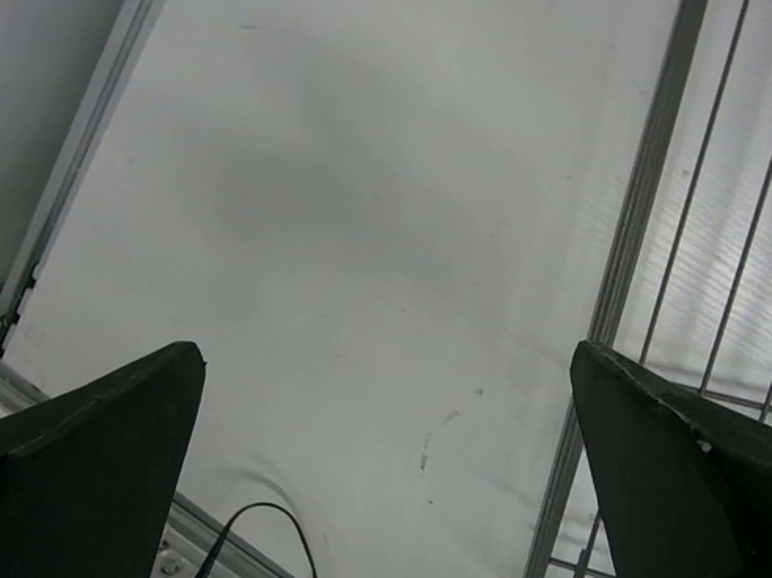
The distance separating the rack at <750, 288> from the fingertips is 22.5 centimeters.
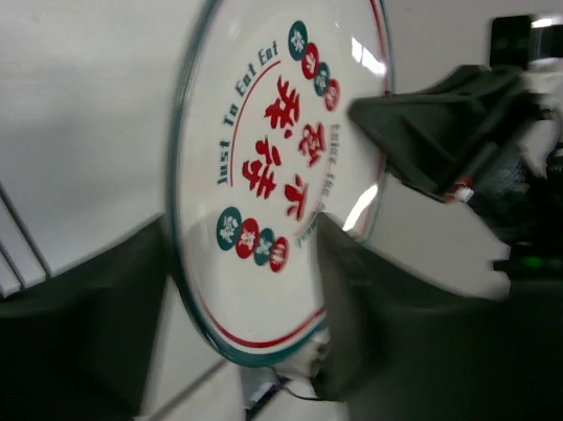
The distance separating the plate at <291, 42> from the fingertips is 8.4 centimeters.
